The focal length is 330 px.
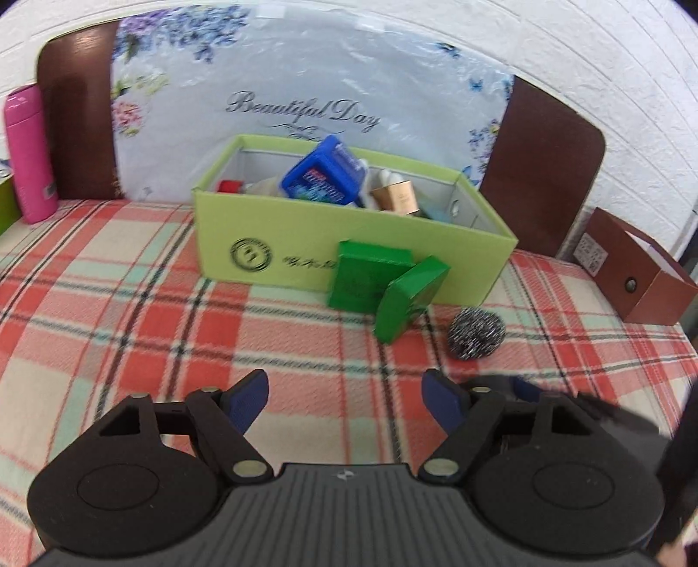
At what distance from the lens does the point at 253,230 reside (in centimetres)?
24.2

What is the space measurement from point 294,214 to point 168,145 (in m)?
0.234

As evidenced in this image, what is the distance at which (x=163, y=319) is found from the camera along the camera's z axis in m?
0.233

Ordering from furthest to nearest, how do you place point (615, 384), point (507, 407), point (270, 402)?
point (615, 384) → point (270, 402) → point (507, 407)

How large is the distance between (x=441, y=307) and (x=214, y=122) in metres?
0.326

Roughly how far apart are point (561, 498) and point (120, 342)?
0.272 metres

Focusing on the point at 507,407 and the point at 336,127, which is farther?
the point at 336,127

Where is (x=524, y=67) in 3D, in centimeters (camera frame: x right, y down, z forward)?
(23.8, -30.1, 29.8)

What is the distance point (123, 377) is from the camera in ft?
0.619

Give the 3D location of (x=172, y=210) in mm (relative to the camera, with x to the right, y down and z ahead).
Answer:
(-212, -105, 350)

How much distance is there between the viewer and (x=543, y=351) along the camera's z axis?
29.8 cm

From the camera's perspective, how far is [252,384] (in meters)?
0.123

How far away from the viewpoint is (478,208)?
327 millimetres

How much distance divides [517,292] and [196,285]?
1.174 feet

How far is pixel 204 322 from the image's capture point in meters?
0.242

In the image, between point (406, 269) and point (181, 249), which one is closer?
point (406, 269)

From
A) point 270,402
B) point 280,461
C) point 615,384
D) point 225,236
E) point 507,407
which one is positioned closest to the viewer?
point 507,407

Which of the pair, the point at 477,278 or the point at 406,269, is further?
the point at 477,278

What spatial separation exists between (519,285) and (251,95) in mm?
395

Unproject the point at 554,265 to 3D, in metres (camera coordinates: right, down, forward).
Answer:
(0.332, -0.048, 0.434)

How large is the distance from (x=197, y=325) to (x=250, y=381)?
0.139 metres

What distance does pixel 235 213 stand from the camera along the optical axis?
0.230 meters

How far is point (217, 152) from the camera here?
343 millimetres
